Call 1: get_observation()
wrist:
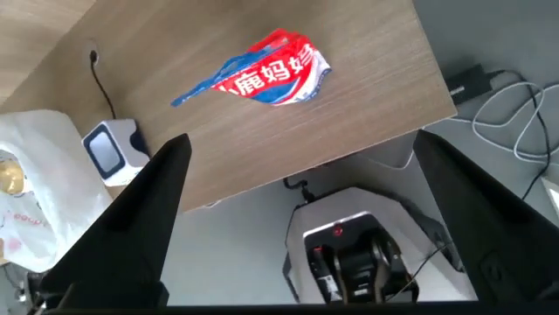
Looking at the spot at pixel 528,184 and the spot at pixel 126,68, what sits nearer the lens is the spot at pixel 126,68.
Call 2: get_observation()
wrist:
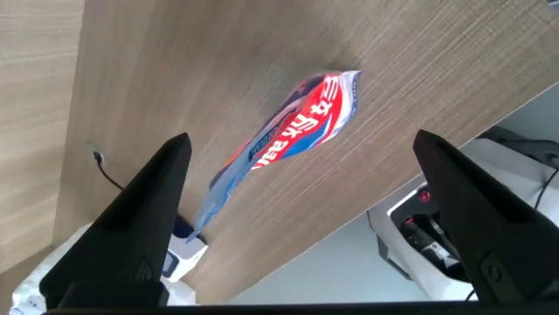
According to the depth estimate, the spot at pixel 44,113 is 18.6 inches from the camera.
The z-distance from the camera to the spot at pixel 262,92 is 12.5 inches.
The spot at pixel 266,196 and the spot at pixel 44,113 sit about 16.1 inches from each other.
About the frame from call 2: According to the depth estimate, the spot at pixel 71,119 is 21.0 inches from the camera.
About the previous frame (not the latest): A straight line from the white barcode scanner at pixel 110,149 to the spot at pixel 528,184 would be 45.1 inches long.
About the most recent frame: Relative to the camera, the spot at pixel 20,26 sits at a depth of 13.6 inches.
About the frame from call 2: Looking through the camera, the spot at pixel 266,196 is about 14.6 inches away.
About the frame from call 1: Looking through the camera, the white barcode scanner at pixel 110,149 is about 20.5 inches away.
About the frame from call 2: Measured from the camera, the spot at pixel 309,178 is 12.9 inches away.
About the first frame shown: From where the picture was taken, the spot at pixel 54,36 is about 24.2 inches away.
